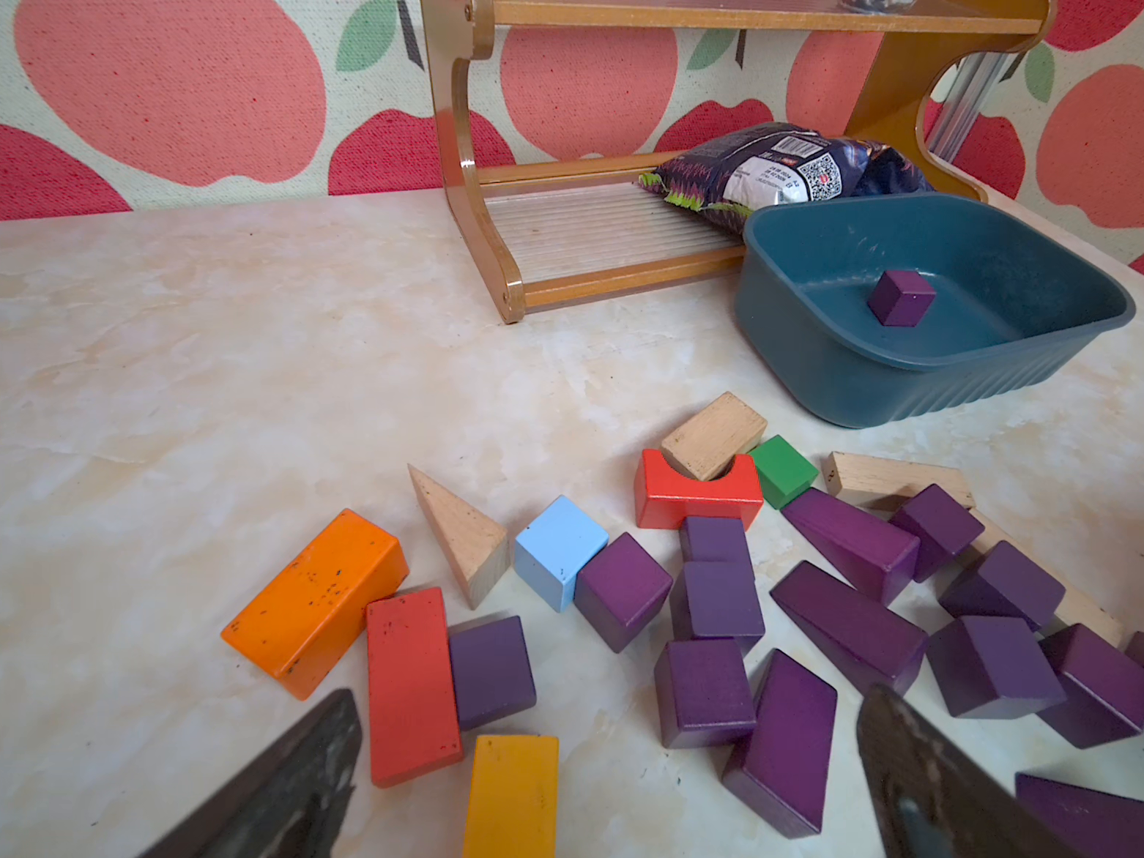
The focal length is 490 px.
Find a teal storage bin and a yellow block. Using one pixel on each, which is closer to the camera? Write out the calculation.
Teal storage bin: pixel (1024, 303), depth ≈ 36.1 cm
Yellow block: pixel (511, 821), depth ≈ 15.9 cm
Comparison: 15.9 < 36.1
Answer: yellow block
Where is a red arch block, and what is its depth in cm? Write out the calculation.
Location: (672, 495)
Edge pixels: (634, 489), (760, 489)
Span in the image = 760 - 634 = 126 px
Physical span ≈ 6.1 cm
Depth = focal length * physical span / span in the image = 490 * 6.1 / 126 = 23.7 cm
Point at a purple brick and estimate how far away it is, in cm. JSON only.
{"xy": [780, 760], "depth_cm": 17.4}
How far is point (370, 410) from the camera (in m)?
0.283
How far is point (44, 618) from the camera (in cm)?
19.7
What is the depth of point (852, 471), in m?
0.272
